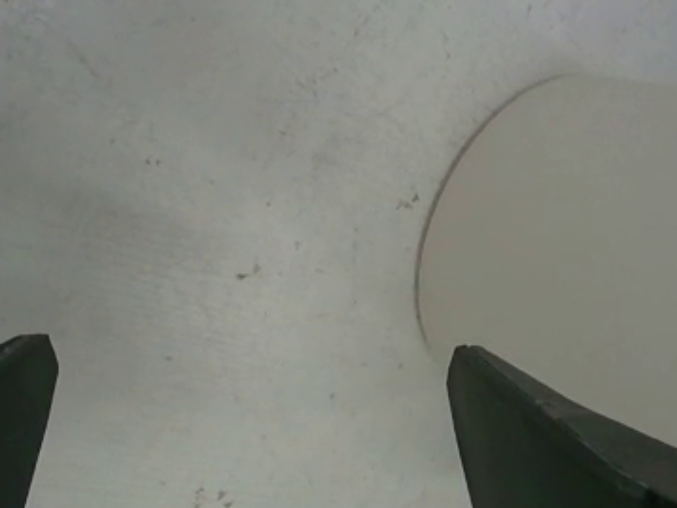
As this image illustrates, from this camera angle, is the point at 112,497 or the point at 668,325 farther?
the point at 112,497

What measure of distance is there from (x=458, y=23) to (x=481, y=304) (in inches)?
4.38

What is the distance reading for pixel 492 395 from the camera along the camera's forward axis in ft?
0.411

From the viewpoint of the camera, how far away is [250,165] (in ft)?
0.853

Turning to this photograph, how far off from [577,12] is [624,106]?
69 millimetres

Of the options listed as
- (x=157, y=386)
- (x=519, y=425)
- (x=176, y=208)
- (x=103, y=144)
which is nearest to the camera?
(x=519, y=425)

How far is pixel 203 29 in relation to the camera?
0.758ft

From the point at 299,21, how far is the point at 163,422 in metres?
0.154

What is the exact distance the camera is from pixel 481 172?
313 mm

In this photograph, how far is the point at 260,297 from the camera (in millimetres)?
284

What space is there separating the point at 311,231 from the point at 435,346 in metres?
0.092

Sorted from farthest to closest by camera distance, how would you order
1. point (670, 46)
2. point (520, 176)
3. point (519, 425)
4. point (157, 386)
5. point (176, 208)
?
point (670, 46)
point (520, 176)
point (157, 386)
point (176, 208)
point (519, 425)

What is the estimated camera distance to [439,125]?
0.309 metres

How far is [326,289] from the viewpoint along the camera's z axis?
0.995 ft

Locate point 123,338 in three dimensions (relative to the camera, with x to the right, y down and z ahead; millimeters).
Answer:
(-75, 30, 253)

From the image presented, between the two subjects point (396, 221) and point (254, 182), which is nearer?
point (254, 182)

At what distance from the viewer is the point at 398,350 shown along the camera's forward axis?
0.345 m

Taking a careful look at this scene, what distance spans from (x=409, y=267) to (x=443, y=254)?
0.017 m

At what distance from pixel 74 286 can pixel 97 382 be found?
3.9 cm

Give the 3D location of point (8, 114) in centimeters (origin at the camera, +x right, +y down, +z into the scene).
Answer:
(-9.3, -4.0, 20.4)

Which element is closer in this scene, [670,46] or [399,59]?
[399,59]

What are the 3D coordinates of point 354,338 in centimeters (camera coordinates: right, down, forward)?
(0.7, 3.7, 32.4)

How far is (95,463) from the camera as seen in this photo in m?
0.264
